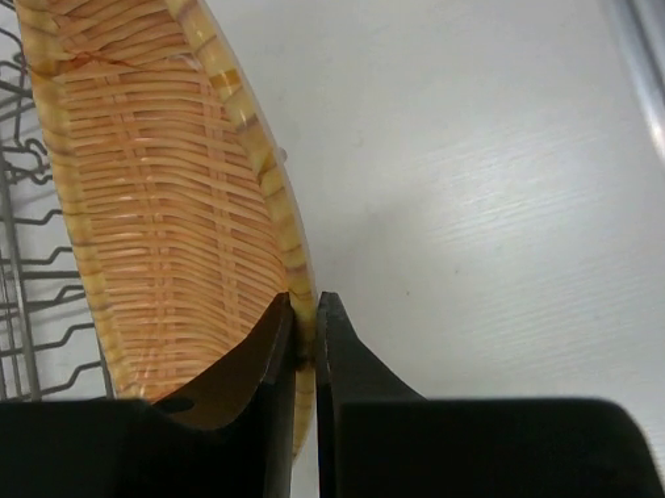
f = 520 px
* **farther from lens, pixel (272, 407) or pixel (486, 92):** pixel (486, 92)
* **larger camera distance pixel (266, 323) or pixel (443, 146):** pixel (443, 146)
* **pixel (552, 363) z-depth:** 33.2 cm
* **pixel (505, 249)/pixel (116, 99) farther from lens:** pixel (505, 249)
